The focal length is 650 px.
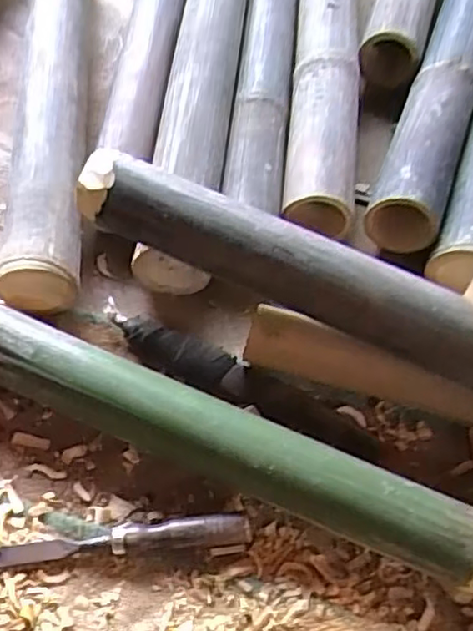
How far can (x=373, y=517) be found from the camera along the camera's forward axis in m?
0.473

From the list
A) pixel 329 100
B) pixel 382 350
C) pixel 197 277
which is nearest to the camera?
pixel 382 350

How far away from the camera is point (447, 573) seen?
466 millimetres

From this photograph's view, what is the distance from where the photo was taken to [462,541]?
0.463m

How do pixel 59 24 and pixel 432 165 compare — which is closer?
pixel 432 165

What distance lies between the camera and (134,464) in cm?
54.3

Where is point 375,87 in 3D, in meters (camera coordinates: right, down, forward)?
(0.161, -0.263, 0.812)

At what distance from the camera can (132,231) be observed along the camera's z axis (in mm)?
562

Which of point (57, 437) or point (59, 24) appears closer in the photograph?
point (57, 437)

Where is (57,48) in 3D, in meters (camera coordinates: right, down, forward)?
(-0.190, -0.276, 0.710)

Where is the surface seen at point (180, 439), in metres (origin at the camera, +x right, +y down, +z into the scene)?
(-0.044, 0.097, 0.497)

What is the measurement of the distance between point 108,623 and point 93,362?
204 millimetres

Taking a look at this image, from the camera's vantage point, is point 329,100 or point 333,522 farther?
point 329,100

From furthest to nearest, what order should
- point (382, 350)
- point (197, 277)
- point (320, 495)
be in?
point (197, 277) → point (382, 350) → point (320, 495)

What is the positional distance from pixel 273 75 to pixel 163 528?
50.2cm

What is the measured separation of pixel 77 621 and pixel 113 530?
0.073 metres

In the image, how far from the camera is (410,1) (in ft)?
2.634

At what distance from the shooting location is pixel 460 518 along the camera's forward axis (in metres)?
0.472

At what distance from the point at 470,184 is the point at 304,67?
0.740 ft

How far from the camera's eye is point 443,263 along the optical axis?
24.96 inches

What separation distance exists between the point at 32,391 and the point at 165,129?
31.2 centimetres

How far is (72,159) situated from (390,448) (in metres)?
0.413

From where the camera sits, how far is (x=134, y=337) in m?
0.596
